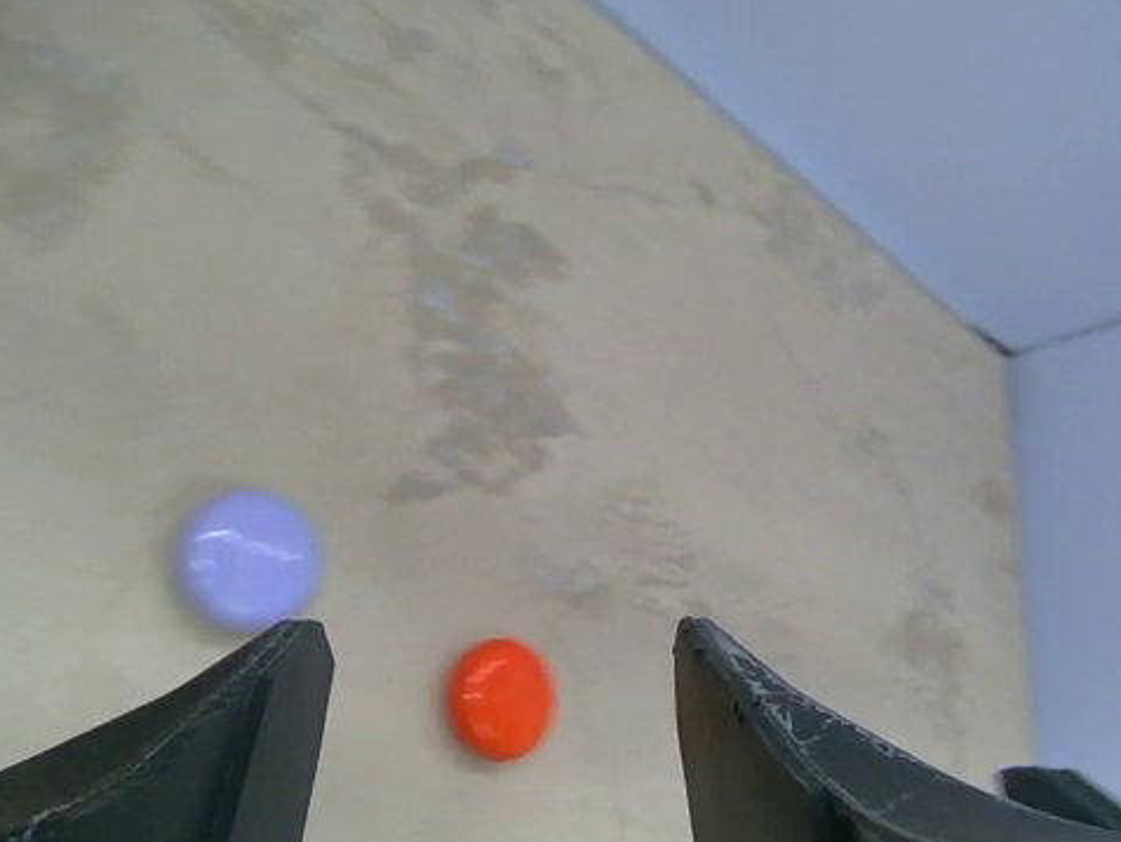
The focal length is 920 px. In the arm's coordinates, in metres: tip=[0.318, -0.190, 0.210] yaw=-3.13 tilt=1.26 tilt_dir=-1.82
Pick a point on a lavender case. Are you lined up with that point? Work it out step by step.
Lavender case: at (245, 560)
Going straight down, the gripper lands at: (128, 727)
Gap right in the image ~ 0.024 m
Gap up in the image ~ 0.054 m
Image right, in the arm's axes = (cos(yaw), sin(yaw)) = (cos(-3.13), sin(-3.13)) = (-1.000, -0.012)
Image up, in the arm's axes = (-sin(yaw), cos(yaw)) = (0.012, -1.000)
Move = gap right * image right + gap up * image up = 0.024 * (-1.000, -0.012) + 0.054 * (0.012, -1.000) = (-0.023, -0.054) m
Target = tip + move = (0.318, -0.190) + (-0.023, -0.054) = (0.295, -0.244) m
Distance to move = sqrt((-0.023)**2 + (-0.054)**2) = 0.059 m
Lined up (within 0.02 m)? 0.059 >= 0.02, so no
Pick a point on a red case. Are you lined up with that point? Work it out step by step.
Red case: at (504, 702)
Going straight down, the gripper lands at: (128, 727)
Gap right in the image ~ 0.133 m
Gap up in the image ~ 0.015 m
Image right, in the arm's axes = (cos(yaw), sin(yaw)) = (cos(-3.13), sin(-3.13)) = (-1.000, -0.012)
Image up, in the arm's axes = (-sin(yaw), cos(yaw)) = (0.012, -1.000)
Move = gap right * image right + gap up * image up = 0.133 * (-1.000, -0.012) + 0.015 * (0.012, -1.000) = (-0.133, -0.017) m
Target = tip + move = (0.318, -0.190) + (-0.133, -0.017) = (0.185, -0.207) m
Distance to move = sqrt((-0.133)**2 + (-0.017)**2) = 0.134 m
Lined up (within 0.02 m)? 0.134 >= 0.02, so no
